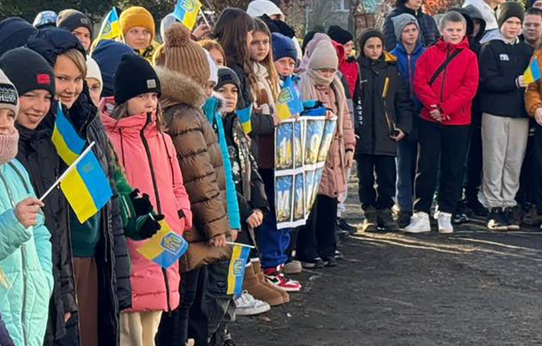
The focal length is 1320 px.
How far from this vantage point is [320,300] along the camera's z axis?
382 inches

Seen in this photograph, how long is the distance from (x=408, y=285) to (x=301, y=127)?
4.90 feet

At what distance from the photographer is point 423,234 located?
12.8m

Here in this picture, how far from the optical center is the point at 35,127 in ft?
17.0

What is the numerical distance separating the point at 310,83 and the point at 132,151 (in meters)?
4.90

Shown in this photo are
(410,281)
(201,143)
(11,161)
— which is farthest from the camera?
(410,281)

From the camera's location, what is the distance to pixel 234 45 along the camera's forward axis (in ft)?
30.1

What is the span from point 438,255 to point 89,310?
6.36 m

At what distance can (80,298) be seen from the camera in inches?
222

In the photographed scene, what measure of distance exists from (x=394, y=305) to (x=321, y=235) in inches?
66.2

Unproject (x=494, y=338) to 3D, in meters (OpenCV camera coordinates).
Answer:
(1.42, 1.06, 8.62)

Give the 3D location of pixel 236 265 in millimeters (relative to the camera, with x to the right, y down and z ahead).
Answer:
(-197, 519, 7493)

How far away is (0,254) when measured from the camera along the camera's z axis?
4398 millimetres

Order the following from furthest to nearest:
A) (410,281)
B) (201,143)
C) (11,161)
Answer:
(410,281), (201,143), (11,161)

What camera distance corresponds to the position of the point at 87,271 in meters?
5.66

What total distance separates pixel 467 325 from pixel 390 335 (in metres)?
0.64

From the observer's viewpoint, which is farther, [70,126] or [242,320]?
[242,320]

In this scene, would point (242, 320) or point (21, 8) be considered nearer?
point (242, 320)

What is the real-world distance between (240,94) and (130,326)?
2.70 metres

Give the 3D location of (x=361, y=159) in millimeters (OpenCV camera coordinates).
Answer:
(841, -128, 12484)

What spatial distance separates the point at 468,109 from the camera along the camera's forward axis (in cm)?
1276

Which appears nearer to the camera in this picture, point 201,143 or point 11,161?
point 11,161

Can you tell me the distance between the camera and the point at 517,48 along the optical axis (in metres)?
13.2
